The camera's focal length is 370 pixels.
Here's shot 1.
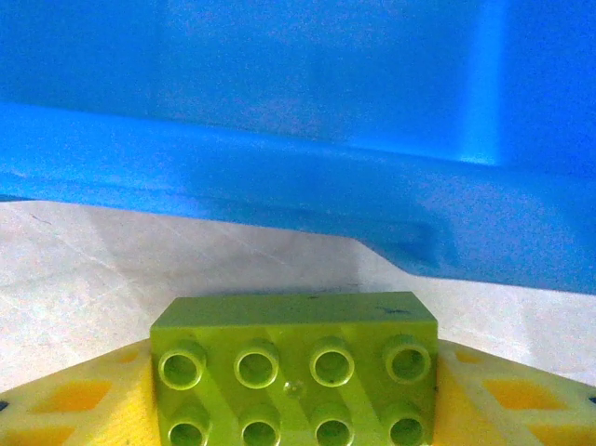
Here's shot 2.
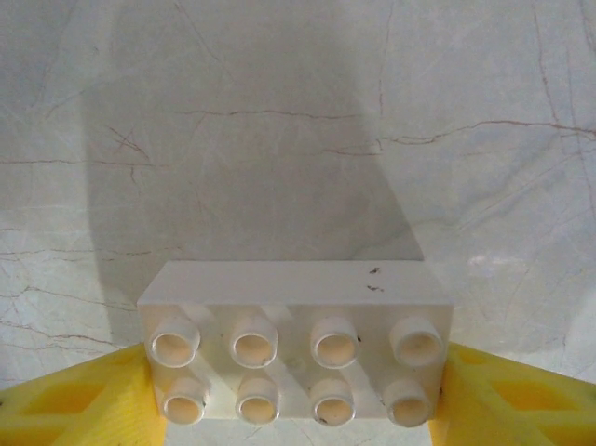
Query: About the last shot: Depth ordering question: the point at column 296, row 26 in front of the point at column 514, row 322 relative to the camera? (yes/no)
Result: yes
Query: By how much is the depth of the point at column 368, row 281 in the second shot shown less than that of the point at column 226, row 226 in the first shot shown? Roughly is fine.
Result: 0.02 m
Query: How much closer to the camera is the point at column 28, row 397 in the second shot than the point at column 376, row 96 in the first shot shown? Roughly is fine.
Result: 0.03 m
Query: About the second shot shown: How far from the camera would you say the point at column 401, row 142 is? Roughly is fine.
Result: 0.08 m
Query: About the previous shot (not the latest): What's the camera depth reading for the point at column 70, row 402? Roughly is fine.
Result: 0.07 m
